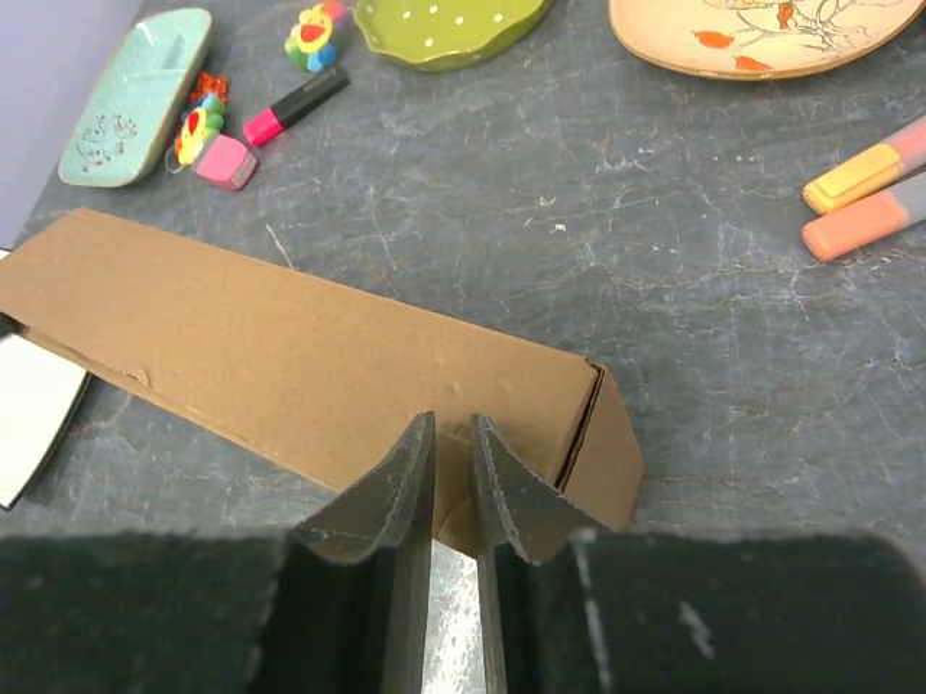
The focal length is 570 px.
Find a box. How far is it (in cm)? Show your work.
Location: (307, 369)
Edges: (291, 469), (346, 286)
Apparent size = √((346 − 291)² + (469 − 286)²) = 191 px
Actual size ≈ 6.5 cm
Distance from the camera = focal length × actual size ÷ apparent size = 570 × 6.5 ÷ 191 = 19.4 cm
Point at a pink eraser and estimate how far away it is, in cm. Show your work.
Location: (226, 162)
Edges: (212, 184), (240, 142)
Apparent size = √((240 − 212)² + (184 − 142)²) = 50 px
Actual size ≈ 4.5 cm
Distance from the camera = focal length × actual size ÷ apparent size = 570 × 4.5 ÷ 50 = 51.3 cm
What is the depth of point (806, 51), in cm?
34.2
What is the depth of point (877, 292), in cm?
29.7
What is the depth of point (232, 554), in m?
0.033
